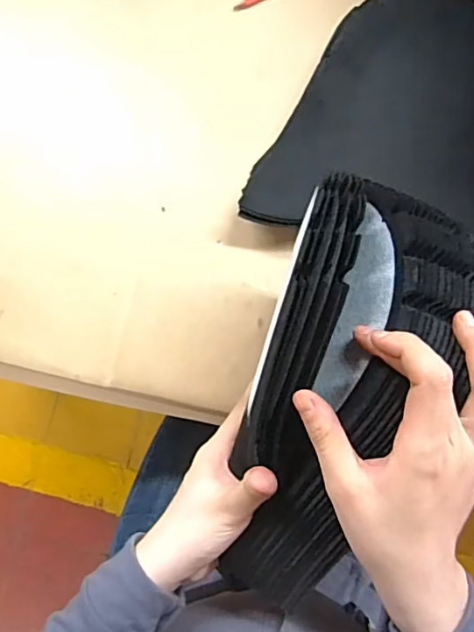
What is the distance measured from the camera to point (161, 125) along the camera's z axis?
1.732 feet

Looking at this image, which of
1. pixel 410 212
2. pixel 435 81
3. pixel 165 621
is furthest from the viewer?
pixel 435 81

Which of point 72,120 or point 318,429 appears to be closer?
point 318,429

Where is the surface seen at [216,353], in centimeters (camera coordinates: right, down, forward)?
(-1.9, 3.6, 49.4)

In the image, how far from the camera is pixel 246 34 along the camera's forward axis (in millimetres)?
538

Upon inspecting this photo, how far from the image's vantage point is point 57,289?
502 millimetres

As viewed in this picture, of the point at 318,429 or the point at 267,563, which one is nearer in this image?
the point at 318,429

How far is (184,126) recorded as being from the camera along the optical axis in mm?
527

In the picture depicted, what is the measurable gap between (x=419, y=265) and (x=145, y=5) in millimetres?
402

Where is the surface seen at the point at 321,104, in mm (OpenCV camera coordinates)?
(71, -177, 481)

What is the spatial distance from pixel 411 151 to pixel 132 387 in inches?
12.41

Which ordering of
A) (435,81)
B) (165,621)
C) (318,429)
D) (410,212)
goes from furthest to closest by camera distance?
(435,81) > (165,621) > (410,212) > (318,429)

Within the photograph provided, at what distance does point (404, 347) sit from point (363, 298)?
0.206 ft

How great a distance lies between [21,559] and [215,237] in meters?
0.994

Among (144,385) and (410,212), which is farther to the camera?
(144,385)

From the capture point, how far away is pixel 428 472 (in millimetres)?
269

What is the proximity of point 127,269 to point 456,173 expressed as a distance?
0.297 meters

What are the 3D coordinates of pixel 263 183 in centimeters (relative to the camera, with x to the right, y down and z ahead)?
(2.2, -11.2, 48.1)

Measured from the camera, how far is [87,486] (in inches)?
47.25

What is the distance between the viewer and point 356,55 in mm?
480

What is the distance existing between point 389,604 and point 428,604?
0.021 m

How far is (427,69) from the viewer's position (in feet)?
1.579

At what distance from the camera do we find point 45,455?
46.66 inches
